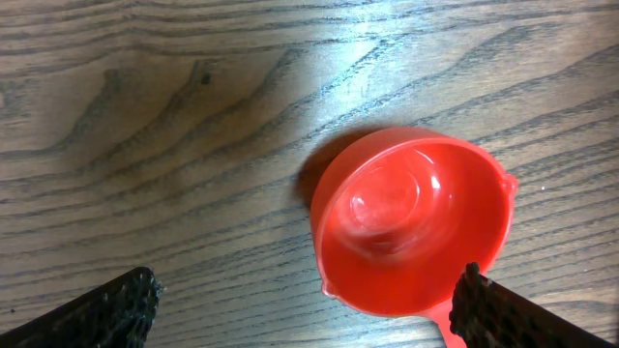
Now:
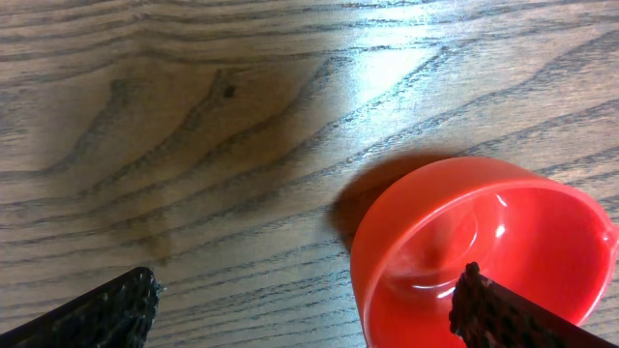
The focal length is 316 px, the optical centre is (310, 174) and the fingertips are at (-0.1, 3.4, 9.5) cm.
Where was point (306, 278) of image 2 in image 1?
[277, 241]
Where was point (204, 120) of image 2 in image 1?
[185, 103]
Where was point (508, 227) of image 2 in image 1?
[440, 183]
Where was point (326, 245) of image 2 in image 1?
[293, 210]
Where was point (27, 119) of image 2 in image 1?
[31, 104]
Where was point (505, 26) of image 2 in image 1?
[430, 23]
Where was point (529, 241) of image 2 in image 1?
[456, 193]
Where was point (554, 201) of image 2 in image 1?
[463, 156]
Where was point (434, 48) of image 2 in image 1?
[374, 41]
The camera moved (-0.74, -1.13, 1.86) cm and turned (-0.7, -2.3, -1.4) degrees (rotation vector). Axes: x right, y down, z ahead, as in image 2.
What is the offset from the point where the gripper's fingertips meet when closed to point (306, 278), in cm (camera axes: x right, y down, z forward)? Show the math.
Match in image 1: (277, 241)
Lens distortion: small
Without the rotation = (277, 241) rotated by (0.7, 2.3, 1.4) degrees = (288, 236)
Shift in y = 236 - 278 = -42 px
Pixels from centre = 236 - 174 = 62 px
Depth = (focal length * move down - pixels from centre * move ahead) / shift = (316 * (-1.13) - 62 * 1.86) / (-42) = (-357.08 - 115.32) / (-42) = -472.4 / (-42) = 11.2 cm
Right of the camera = (x - centre x) * depth / focal length = (306 - 310) * 11.2 / 316 = -0.1 cm
Down from the camera = (y - centre y) * depth / focal length = (278 - 174) * 11.2 / 316 = 3.7 cm
Offset = (right, down, depth) - fingertips = (-0.1, 3.7, 11.2) - (-0.1, 3.4, 9.5) = (0.0, 0.3, 1.7) cm
Between the fingers? maybe
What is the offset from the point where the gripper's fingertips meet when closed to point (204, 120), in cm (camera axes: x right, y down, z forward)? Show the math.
Match in image 1: (185, 103)
Lens distortion: small
Without the rotation = (185, 103) rotated by (0.7, 2.3, 1.4) degrees = (201, 97)
Shift in y = 97 - 120 = -23 px
Pixels from centre = 97 - 174 = -77 px
Depth = (focal length * move down - pixels from centre * move ahead) / shift = (316 * (-1.13) - (-77) * 1.86) / (-23) = (-357.08 - (-143.22)) / (-23) = -213.86 / (-23) = 9.3 cm
Right of the camera = (x - centre x) * depth / focal length = (204 - 310) * 9.3 / 316 = -3.1 cm
Down from the camera = (y - centre y) * depth / focal length = (120 - 174) * 9.3 / 316 = -1.6 cm
Offset = (right, down, depth) - fingertips = (-3.1, -1.6, 9.3) - (-0.1, 3.4, 9.5) = (-3.0, -5.0, -0.2) cm
Between the fingers? no
